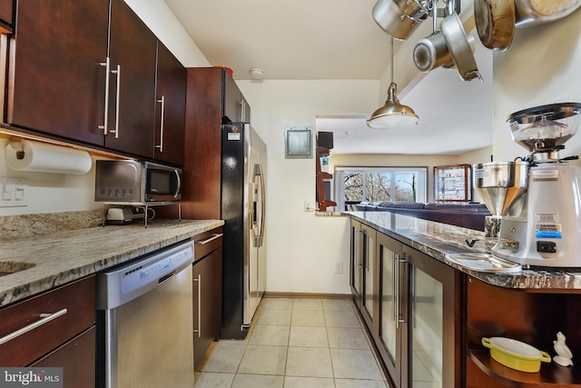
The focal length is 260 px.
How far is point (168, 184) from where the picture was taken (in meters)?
1.79

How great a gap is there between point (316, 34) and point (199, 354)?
2567 mm

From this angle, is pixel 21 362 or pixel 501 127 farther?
pixel 501 127

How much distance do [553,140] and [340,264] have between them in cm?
238

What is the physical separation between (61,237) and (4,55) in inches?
30.0

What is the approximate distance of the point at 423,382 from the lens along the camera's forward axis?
1154 millimetres

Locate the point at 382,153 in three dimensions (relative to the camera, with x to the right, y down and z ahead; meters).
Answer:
(2.70, -1.20, 7.71)

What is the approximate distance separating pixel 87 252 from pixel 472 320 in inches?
52.7

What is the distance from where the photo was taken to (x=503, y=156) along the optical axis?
1.31 metres

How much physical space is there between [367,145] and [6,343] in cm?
679

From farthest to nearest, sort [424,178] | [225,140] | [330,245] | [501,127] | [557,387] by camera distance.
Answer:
1. [424,178]
2. [330,245]
3. [225,140]
4. [501,127]
5. [557,387]

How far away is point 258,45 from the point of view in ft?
8.00

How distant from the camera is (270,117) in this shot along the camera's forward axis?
3.06 meters

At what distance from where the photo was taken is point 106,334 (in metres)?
0.84

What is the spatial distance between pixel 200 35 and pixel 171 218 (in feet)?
5.30

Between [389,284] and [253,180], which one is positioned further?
[253,180]

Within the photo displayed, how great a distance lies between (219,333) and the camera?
82.2 inches

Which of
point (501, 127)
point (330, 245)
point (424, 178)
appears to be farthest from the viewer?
point (424, 178)

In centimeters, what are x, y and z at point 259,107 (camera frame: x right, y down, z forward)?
(-37, -101, 308)

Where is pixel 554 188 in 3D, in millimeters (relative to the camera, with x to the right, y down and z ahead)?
(779, -16, 779)

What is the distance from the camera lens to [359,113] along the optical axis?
306cm

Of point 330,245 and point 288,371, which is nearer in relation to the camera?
point 288,371

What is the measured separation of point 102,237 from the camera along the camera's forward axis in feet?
4.05
